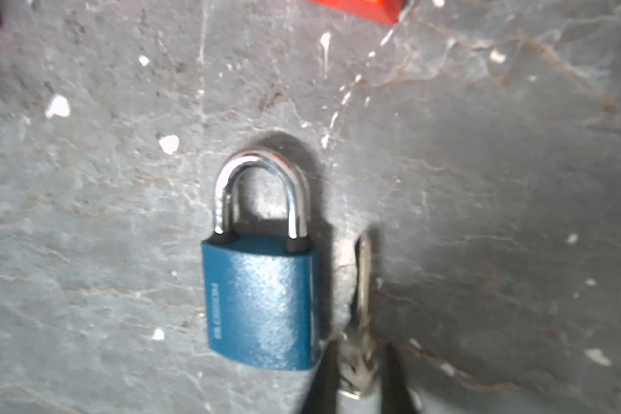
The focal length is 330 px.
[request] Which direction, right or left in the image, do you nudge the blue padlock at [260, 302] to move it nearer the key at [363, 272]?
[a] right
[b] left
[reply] [a]
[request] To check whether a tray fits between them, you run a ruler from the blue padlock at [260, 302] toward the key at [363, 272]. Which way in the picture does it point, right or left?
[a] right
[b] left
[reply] [a]
